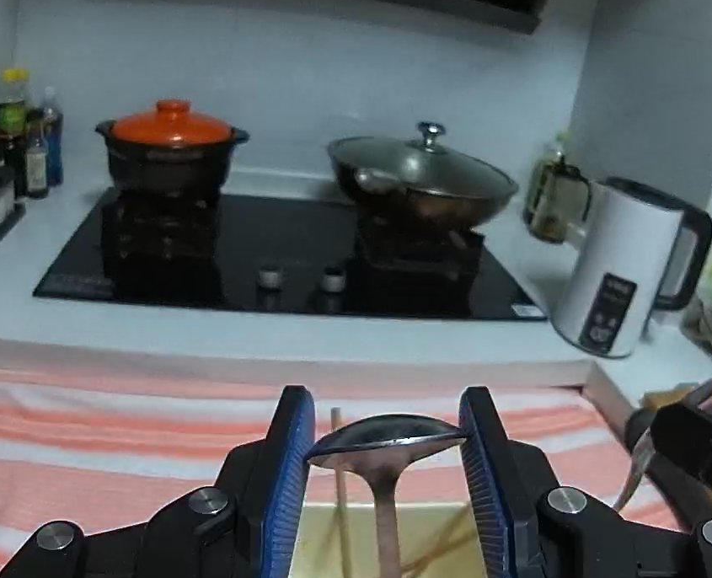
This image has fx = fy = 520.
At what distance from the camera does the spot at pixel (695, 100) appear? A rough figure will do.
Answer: Around 0.73 meters.
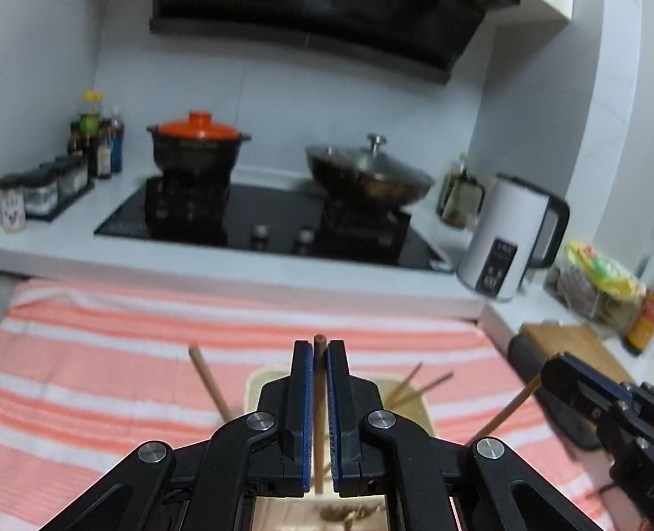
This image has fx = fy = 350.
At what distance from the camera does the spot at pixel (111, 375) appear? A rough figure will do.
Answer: Around 0.37 meters.
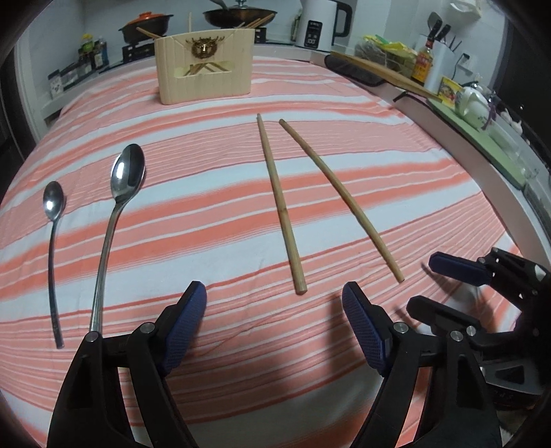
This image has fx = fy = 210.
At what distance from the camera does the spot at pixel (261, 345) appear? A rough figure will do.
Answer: Around 0.11 meters.
